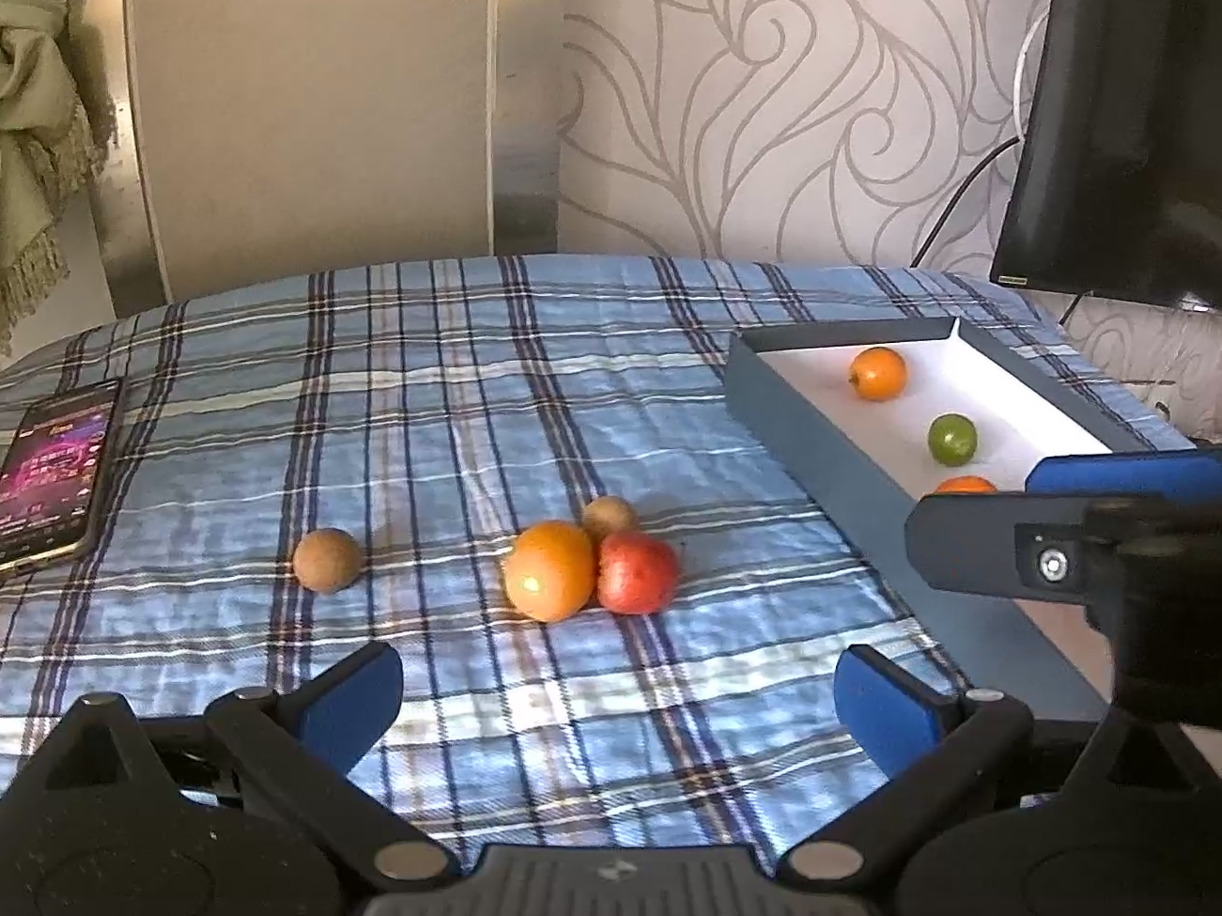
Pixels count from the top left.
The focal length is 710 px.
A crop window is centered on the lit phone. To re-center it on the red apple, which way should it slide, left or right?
right
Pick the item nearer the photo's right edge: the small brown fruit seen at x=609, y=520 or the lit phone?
the small brown fruit
